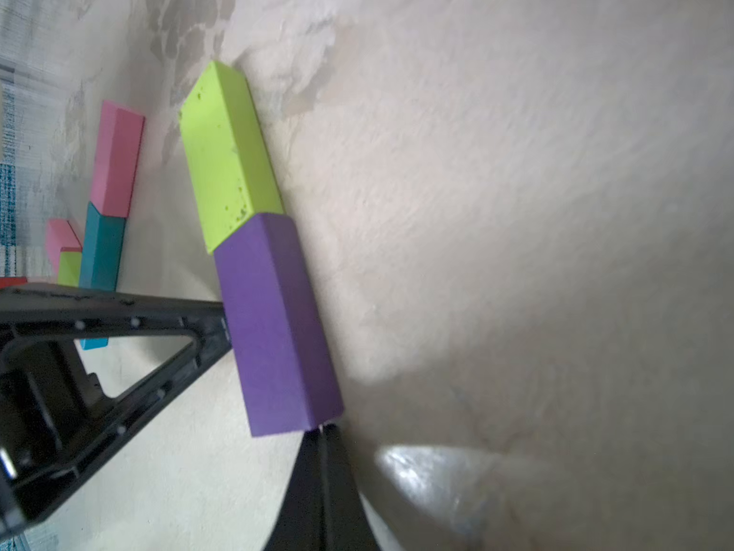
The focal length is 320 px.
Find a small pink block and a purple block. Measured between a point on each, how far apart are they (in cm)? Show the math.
Small pink block: at (120, 121), depth ≈ 18.3 cm
Purple block: at (291, 392), depth ≈ 9.1 cm
Difference in the image plane ≈ 15.4 cm
Depth difference = 18.3 − 9.1 = 9.2 cm
Distance = √(difference in the image plane² + depth difference²) = √(15.4² + 9.2²) = 17.9 cm
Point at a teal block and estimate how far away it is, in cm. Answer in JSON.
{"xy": [104, 228], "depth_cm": 20.2}
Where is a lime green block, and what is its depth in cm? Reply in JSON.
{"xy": [234, 184], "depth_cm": 10.6}
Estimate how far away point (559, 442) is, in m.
0.063
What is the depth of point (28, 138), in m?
0.455
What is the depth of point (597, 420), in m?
0.059
